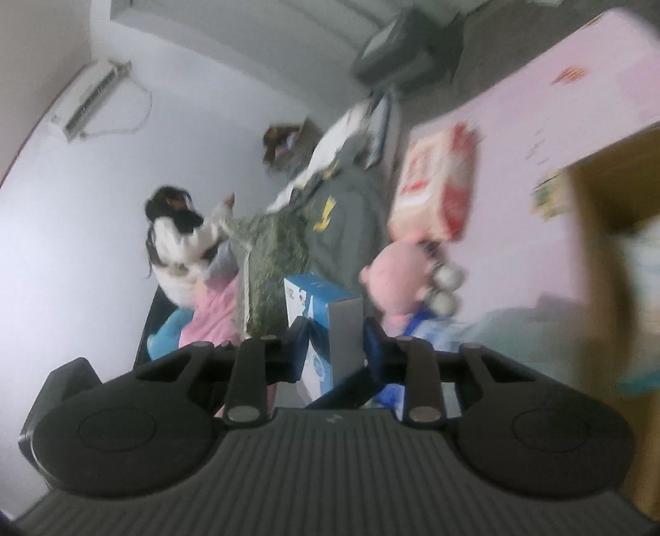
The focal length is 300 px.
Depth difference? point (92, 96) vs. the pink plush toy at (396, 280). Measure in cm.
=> Around 147.4 cm.
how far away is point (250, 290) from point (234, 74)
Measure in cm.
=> Around 230.0 cm.
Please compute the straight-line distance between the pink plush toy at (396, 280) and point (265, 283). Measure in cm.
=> Around 36.3 cm.
